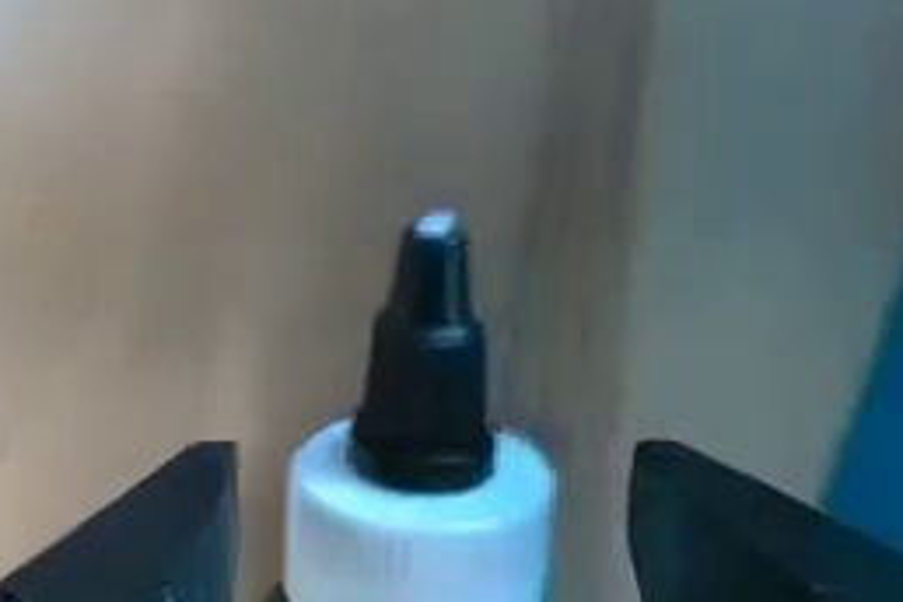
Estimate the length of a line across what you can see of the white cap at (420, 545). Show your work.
Real size: about 2.3 cm
Opposite edges: (289, 537), (547, 553)
Apparent size = sqrt((547 - 289)^2 + (553 - 537)^2) = 258 px
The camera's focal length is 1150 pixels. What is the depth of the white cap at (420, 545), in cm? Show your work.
Distance = focal length * real size / apparent size = 1150 * 2.3 / 258 = 10.3 cm
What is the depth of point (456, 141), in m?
0.12
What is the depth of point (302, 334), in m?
0.13
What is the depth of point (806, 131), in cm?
13.0
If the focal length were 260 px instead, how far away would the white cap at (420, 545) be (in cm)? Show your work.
Distance = focal length * real size / apparent size = 260 * 2.3 / 258 = 2.3 cm
